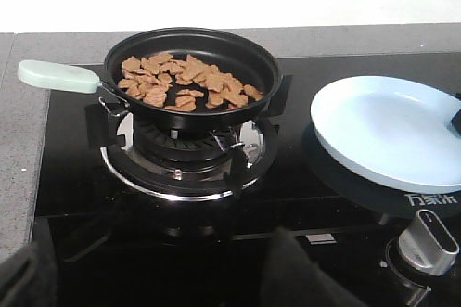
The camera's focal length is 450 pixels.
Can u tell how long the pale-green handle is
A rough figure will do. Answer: roughly 63 millimetres
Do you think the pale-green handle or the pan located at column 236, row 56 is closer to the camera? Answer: the pale-green handle
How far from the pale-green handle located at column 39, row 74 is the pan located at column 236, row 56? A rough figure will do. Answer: roughly 213 millimetres
